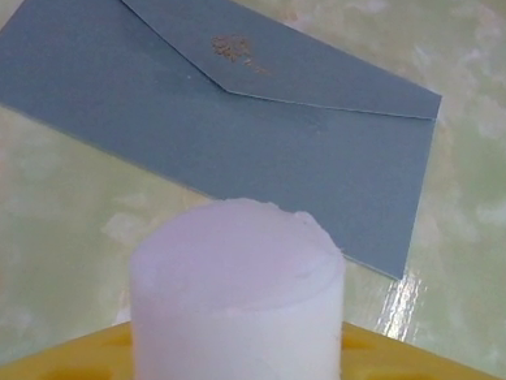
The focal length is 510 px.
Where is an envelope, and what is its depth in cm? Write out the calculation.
Position in the image: (206, 117)
Endpoints: (18, 8), (420, 187)
Size in the image = √((420 − 18)² + (187 − 8)²) = 440 px
Real size ≈ 22.0 cm
Depth = focal length × real size ÷ size in the image = 510 × 22.0 ÷ 440 = 25.5 cm
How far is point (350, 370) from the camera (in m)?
0.070
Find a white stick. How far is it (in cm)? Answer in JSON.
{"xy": [234, 319], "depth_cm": 4.9}
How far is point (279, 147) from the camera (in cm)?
25.1
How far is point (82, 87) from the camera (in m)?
0.241
